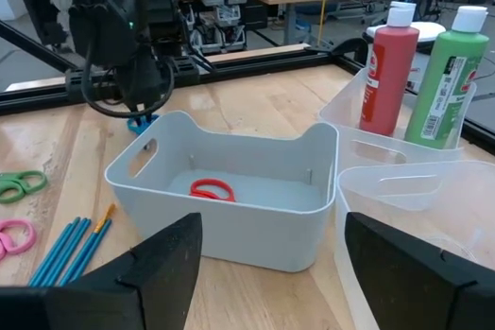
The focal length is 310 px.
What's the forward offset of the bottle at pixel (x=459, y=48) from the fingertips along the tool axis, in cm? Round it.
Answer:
25
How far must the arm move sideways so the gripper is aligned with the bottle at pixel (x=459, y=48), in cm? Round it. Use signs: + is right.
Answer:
22
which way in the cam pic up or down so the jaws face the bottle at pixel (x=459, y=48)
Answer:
up
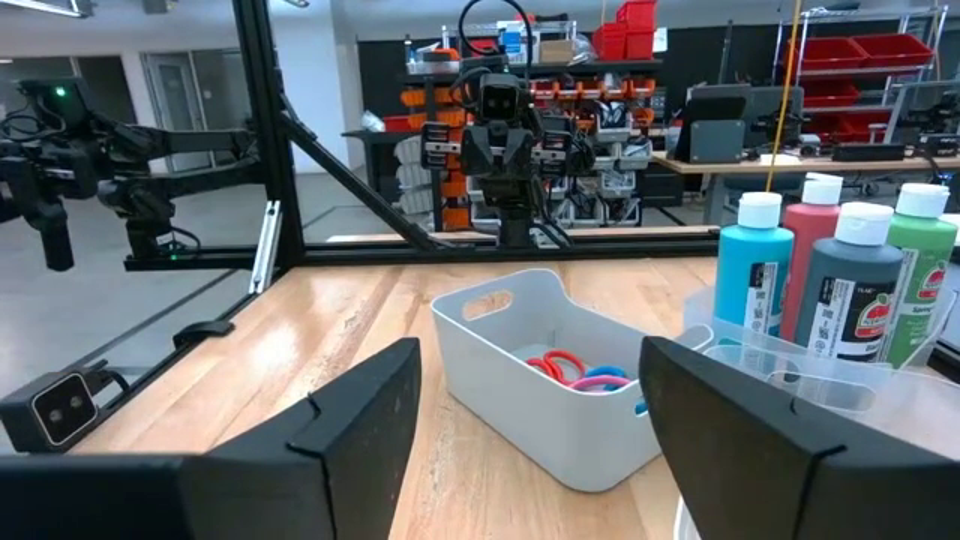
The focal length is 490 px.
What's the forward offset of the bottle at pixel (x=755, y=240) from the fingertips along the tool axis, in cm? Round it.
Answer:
24
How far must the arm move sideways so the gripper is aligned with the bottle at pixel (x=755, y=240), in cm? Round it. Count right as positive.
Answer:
18
